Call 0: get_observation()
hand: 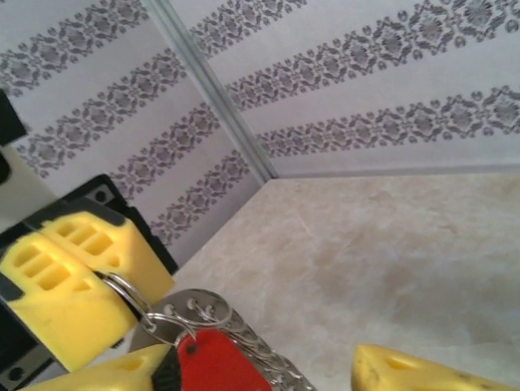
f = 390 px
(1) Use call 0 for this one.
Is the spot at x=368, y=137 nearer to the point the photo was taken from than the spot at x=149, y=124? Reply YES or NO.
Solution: YES
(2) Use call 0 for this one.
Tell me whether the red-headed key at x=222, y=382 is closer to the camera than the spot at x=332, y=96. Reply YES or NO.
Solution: YES
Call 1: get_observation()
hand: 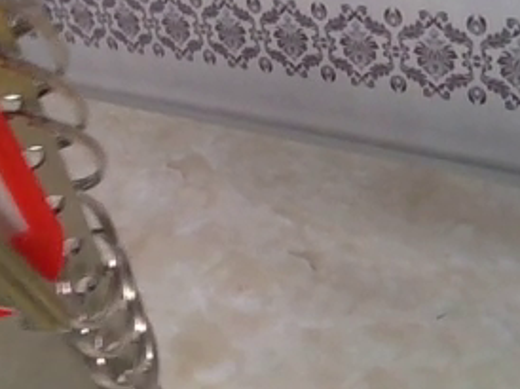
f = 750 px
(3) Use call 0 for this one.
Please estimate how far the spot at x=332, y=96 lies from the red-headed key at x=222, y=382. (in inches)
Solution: 25.0 inches
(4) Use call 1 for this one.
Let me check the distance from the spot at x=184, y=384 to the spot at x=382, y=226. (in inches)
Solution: 6.8 inches
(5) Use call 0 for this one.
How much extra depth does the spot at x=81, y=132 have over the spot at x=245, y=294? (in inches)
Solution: 5.6 inches
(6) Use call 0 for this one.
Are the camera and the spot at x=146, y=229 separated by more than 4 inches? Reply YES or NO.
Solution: YES
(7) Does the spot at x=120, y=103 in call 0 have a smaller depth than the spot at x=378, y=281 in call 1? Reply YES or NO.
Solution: NO
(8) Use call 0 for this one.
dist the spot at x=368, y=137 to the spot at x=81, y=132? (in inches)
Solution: 21.3 inches
